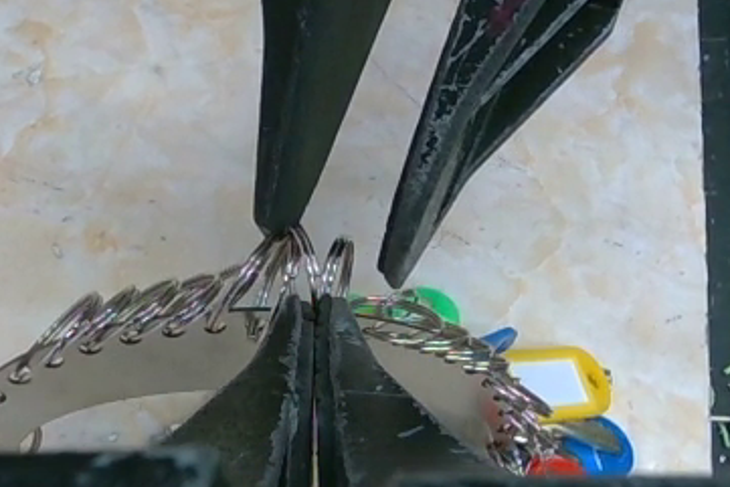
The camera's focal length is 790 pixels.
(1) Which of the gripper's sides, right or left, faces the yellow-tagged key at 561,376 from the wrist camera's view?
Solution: right
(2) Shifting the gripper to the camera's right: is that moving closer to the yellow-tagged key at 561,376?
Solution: yes
